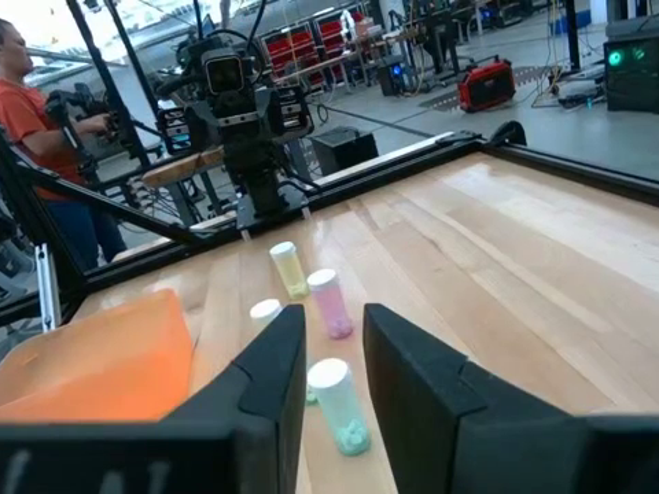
From the viewpoint of this photo, the person located at <17, 111> is 173.7 centimeters away.
The surface at <503, 43> lies at roughly 502.5 centimeters from the camera.
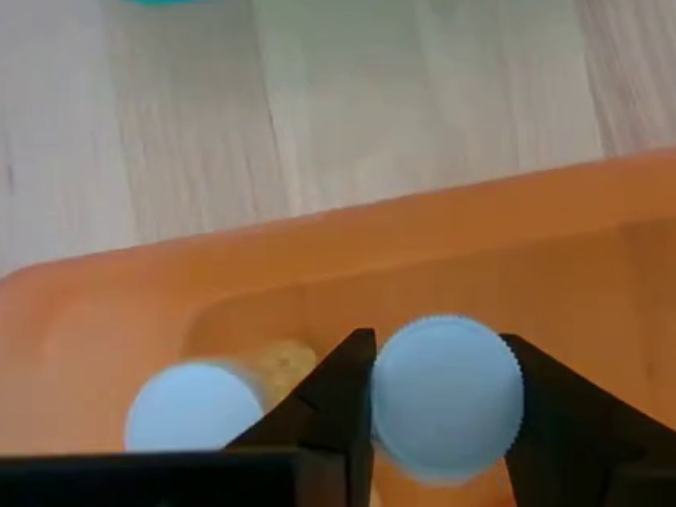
From the viewpoint of this photo, the white cap located at <445, 398> is 8.4 centimeters away.
The surface at <673, 379> lies at roughly 14.1 centimeters from the camera.
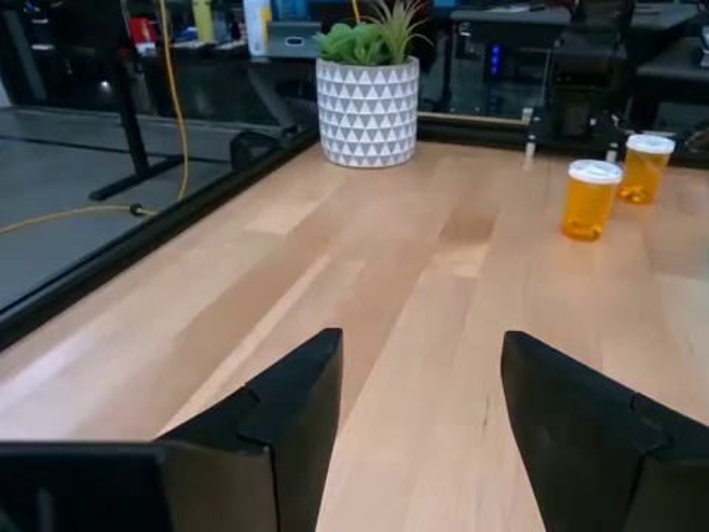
From the viewpoint of this photo, the amber bottles located at <590, 198> is 42.7 centimeters away.
The surface at <488, 396> lies at roughly 28.3 centimeters from the camera.
